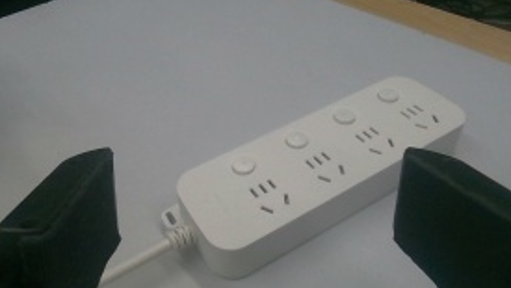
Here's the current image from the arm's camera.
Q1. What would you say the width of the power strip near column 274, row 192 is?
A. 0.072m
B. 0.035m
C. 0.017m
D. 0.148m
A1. A

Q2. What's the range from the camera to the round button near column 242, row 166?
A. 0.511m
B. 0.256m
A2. B

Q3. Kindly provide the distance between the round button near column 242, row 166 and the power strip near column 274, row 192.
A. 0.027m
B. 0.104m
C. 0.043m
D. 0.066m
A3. A

